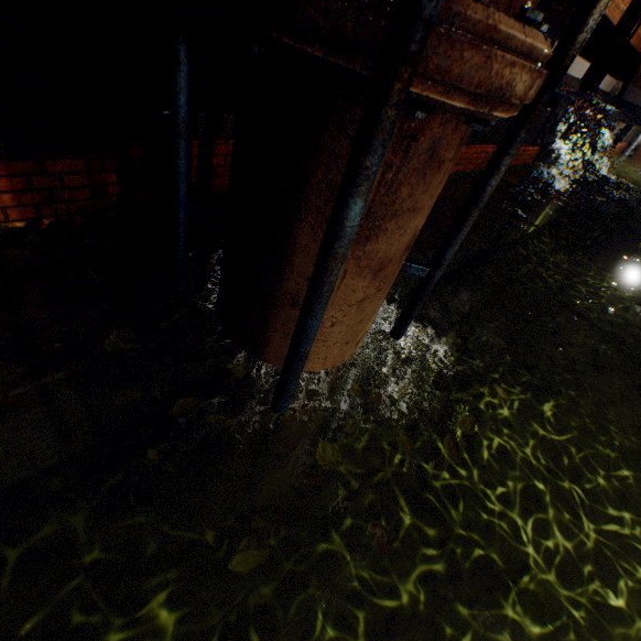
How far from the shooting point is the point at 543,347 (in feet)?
34.2

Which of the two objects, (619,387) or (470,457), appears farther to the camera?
(619,387)

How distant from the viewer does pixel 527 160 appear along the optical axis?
822 centimetres

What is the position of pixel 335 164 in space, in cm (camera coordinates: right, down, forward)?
(6, -57, 128)

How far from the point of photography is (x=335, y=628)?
15.0 feet

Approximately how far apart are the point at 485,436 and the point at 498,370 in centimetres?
214

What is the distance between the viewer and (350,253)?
60.7 inches

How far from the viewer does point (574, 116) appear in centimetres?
931

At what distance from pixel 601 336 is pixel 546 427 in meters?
5.80

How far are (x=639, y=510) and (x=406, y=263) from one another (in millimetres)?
8978

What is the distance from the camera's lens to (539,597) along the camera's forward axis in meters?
5.33

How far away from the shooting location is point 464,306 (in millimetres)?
9860

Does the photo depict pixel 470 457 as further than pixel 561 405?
No

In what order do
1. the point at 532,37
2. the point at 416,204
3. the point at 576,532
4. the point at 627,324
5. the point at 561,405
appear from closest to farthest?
the point at 532,37 < the point at 416,204 < the point at 576,532 < the point at 561,405 < the point at 627,324

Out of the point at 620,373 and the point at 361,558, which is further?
the point at 620,373

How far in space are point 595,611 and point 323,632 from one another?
14.8 ft

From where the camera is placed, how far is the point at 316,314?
137 cm

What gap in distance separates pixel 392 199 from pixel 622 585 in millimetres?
8383

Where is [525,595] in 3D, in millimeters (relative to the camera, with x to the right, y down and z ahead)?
(3146, 4194, 5308)

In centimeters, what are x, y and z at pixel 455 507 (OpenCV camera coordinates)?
(234, 321, 601)

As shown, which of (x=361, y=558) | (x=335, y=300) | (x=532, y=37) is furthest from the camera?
(x=361, y=558)

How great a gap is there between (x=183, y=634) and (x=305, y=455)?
8.38 feet

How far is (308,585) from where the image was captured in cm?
473
